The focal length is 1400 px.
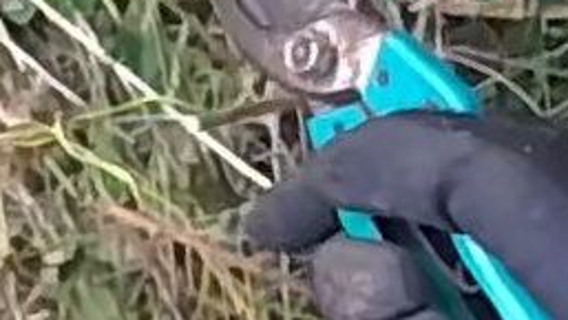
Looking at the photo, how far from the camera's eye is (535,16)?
2.788 ft

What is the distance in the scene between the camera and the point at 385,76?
0.36m

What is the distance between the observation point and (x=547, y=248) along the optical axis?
0.31 m

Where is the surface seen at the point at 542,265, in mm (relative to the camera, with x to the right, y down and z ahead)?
(58, 24, 310)

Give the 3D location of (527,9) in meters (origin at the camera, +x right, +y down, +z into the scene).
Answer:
(0.149, -0.093, 0.858)

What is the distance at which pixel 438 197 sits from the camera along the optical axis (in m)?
0.32

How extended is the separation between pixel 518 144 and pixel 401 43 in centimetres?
5.5

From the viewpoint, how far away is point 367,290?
1.107 feet

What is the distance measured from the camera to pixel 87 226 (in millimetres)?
702

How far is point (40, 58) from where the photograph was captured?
75.1cm

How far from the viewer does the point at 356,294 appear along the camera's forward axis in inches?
13.38

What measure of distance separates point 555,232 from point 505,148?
0.076 feet

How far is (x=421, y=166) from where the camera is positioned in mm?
325

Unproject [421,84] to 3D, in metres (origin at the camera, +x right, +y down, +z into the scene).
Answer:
(0.035, -0.019, 0.355)

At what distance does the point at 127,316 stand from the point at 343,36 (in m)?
0.36

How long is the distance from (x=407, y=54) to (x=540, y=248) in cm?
7.2
